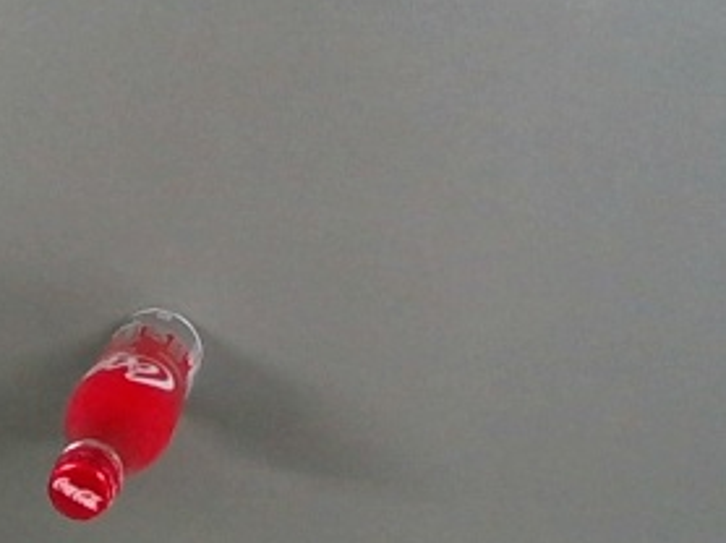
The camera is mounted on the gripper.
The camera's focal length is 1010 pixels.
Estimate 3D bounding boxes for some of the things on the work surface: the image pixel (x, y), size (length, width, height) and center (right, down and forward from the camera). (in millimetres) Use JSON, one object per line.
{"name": "red soda bottle", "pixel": [124, 413], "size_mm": [49, 42, 189], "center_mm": [-110, 57, 492]}

